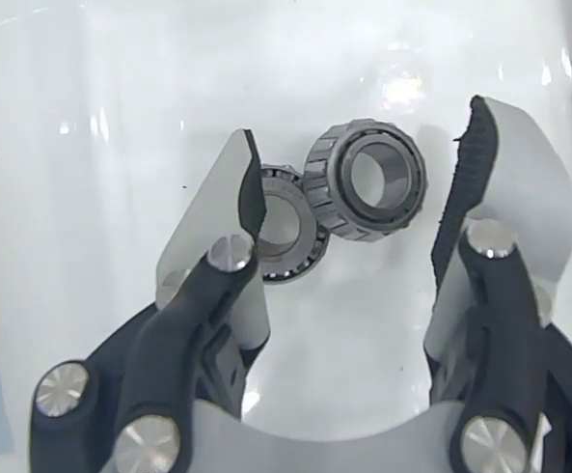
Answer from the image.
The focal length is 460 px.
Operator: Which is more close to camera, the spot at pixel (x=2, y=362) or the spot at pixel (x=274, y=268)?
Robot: The spot at pixel (x=274, y=268).
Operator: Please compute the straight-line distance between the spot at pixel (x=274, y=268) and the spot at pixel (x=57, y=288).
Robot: 86 mm.
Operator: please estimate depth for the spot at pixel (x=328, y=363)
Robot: 173 mm.
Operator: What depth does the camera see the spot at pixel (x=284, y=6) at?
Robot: 146 mm.
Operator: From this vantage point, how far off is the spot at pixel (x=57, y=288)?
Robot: 186 mm.
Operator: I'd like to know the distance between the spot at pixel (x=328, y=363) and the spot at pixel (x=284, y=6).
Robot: 125 mm.
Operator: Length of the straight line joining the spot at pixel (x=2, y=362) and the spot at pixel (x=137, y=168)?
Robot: 93 mm.
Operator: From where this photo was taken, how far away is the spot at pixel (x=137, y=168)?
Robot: 170 mm.
